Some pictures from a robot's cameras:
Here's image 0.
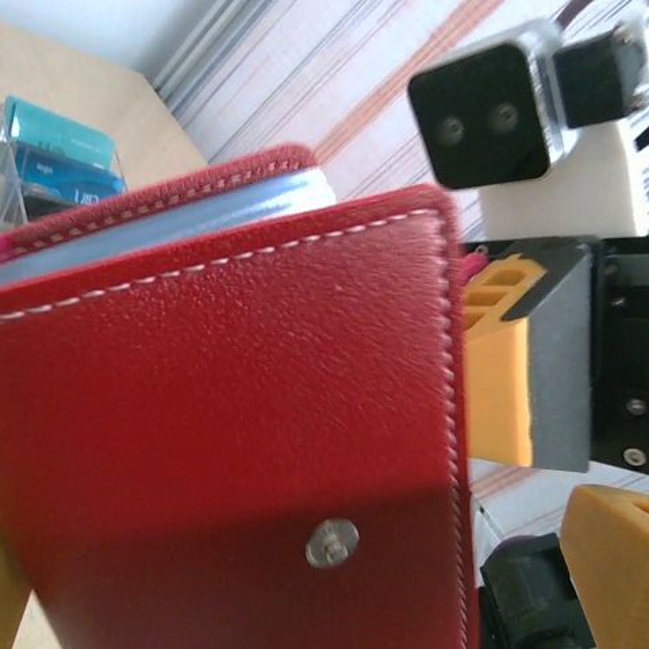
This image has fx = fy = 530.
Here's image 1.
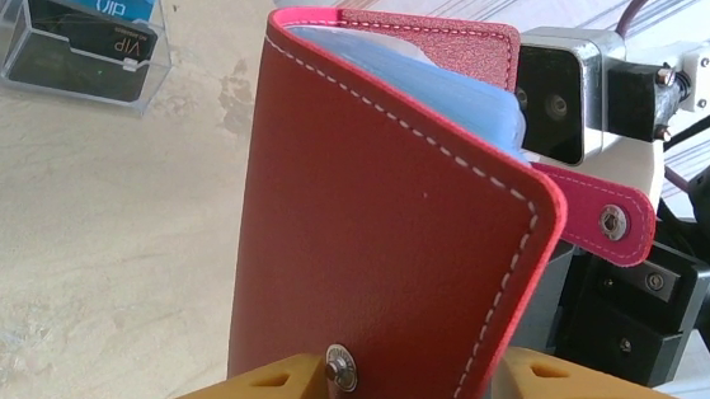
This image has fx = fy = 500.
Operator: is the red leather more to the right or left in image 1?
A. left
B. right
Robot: B.
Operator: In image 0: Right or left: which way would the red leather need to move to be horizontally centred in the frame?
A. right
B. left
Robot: A.
